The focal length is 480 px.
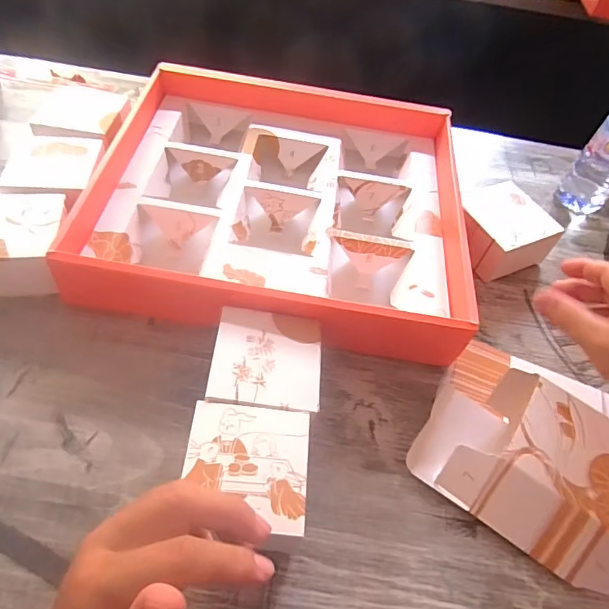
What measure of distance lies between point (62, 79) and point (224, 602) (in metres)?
0.69

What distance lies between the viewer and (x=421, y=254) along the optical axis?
488mm

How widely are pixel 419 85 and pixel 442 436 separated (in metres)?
0.90

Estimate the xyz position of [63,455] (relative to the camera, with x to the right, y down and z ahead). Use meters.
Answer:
(-0.190, 0.118, 0.368)

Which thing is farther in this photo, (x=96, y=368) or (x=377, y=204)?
(x=377, y=204)

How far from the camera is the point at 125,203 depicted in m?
0.48

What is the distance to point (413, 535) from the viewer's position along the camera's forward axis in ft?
1.22

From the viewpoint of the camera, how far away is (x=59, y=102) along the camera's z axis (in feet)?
1.83

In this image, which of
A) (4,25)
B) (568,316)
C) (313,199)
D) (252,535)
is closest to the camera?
(252,535)

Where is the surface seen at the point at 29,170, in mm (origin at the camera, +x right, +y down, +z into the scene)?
(-280, -136, 468)

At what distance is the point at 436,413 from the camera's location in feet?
1.34

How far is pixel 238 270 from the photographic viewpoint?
17.50 inches

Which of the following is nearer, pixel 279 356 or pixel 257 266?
pixel 279 356

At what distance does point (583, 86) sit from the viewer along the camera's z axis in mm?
875

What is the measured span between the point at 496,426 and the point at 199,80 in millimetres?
518

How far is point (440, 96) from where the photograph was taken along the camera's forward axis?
41.37 inches

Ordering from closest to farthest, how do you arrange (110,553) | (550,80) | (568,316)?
1. (110,553)
2. (568,316)
3. (550,80)

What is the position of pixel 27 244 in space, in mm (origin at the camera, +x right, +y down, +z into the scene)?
(-248, -54, 412)

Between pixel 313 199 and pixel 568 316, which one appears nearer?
pixel 568 316

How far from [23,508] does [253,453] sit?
17.5cm

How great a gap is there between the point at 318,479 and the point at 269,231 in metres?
0.26

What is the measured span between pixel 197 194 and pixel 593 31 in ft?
2.47

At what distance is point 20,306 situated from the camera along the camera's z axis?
44.0cm
